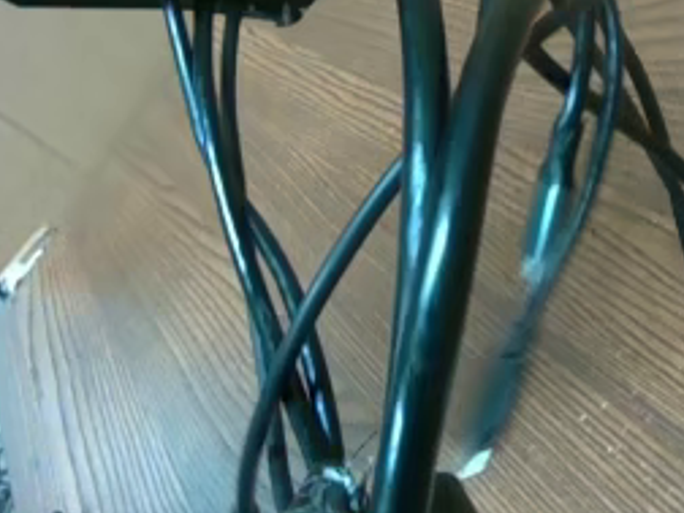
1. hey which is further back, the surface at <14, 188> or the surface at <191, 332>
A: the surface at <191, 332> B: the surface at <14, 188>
B
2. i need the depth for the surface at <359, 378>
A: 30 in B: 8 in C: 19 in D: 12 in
C
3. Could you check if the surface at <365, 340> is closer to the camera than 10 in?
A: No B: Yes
A
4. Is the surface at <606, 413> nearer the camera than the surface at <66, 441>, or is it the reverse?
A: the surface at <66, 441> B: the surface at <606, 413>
B
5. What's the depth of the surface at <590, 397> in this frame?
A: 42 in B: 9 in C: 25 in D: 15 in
D
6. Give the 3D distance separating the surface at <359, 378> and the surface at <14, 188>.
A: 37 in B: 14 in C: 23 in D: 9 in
C
